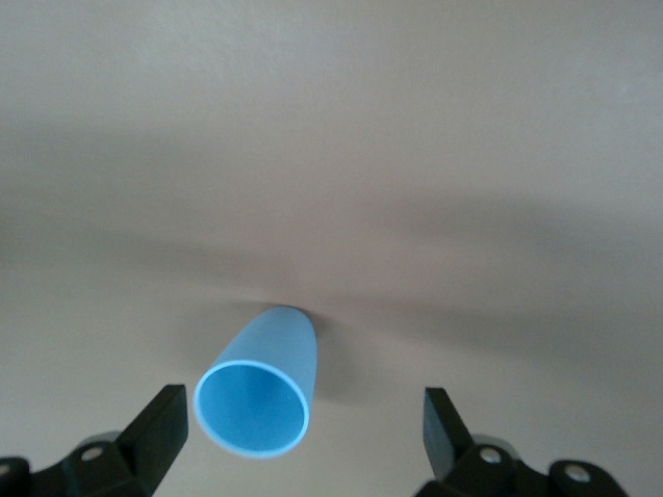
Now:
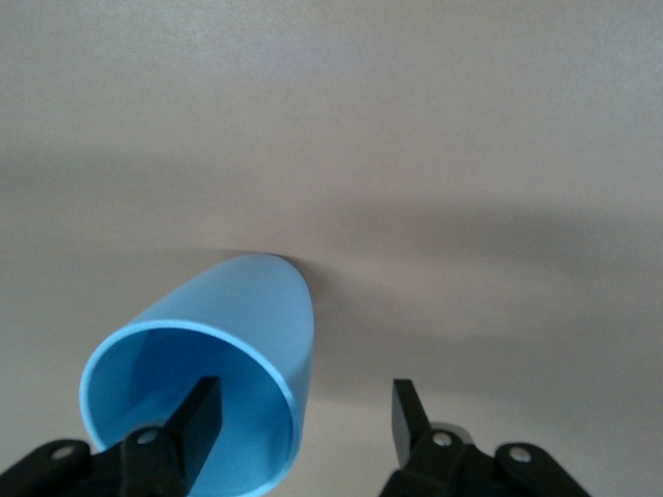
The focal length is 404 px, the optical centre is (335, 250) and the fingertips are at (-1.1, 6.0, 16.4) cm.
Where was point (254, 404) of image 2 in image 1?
[279, 408]
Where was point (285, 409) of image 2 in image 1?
[300, 405]
